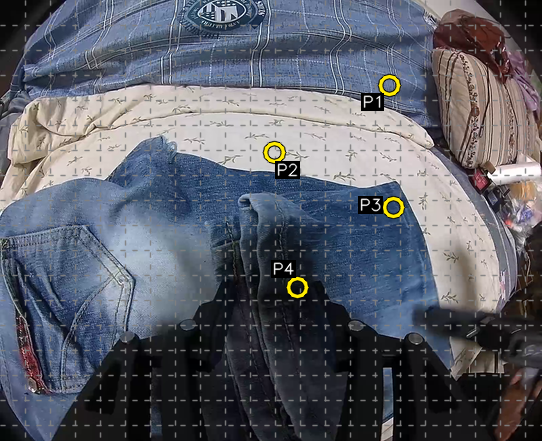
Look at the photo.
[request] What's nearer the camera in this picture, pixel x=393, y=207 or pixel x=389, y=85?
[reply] pixel x=393, y=207
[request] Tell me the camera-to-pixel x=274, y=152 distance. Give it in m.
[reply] approx. 0.199 m
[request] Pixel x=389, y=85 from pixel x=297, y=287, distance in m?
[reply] approx. 0.477 m
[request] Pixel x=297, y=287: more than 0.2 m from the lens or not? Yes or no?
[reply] no
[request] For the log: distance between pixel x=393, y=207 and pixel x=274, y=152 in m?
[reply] approx. 0.124 m
